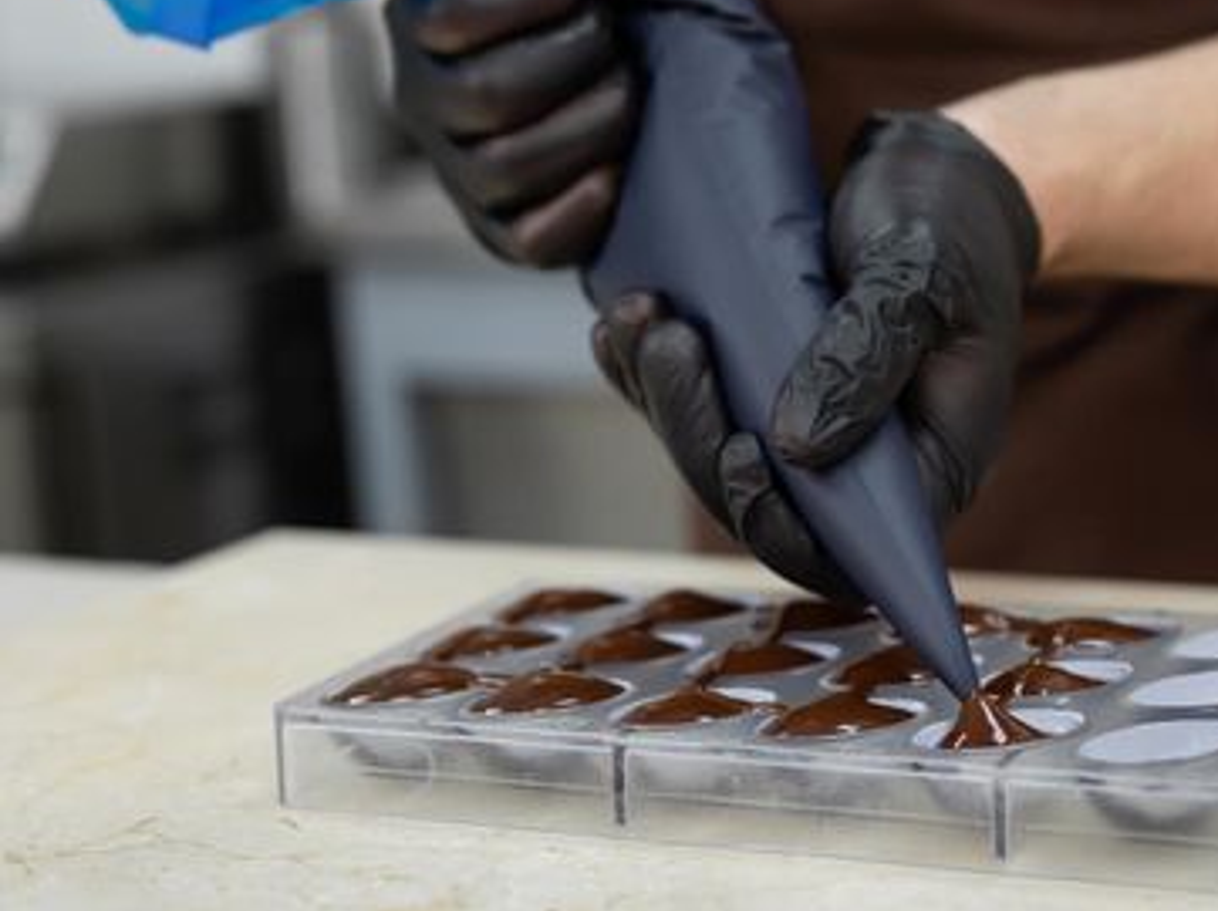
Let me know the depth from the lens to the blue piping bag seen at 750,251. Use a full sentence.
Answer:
The z-distance from the camera to the blue piping bag seen at 750,251 is 0.842 meters.
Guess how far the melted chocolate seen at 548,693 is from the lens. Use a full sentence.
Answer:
Along the camera's viewing axis, the melted chocolate seen at 548,693 is 0.799 meters out.
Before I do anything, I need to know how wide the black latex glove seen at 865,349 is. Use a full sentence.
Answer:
The width across the black latex glove seen at 865,349 works out to 0.103 meters.
